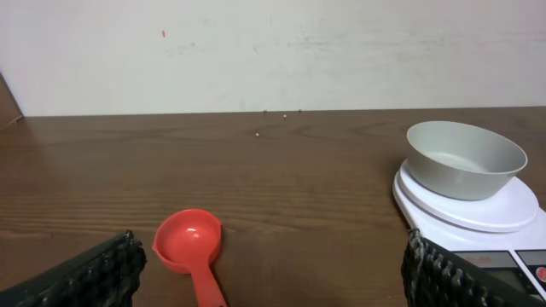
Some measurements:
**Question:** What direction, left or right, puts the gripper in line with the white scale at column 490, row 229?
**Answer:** right

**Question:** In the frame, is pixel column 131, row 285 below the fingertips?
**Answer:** yes

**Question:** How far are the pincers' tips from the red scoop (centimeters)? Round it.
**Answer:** roughly 23 cm

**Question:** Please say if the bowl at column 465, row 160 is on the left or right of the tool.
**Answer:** right

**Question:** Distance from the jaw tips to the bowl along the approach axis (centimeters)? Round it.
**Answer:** roughly 25 cm

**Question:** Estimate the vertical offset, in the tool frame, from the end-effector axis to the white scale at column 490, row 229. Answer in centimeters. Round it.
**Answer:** down 12 cm

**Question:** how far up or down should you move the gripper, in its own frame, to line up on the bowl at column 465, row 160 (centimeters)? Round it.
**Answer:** down 9 cm

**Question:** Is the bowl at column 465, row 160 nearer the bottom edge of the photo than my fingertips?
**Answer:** no

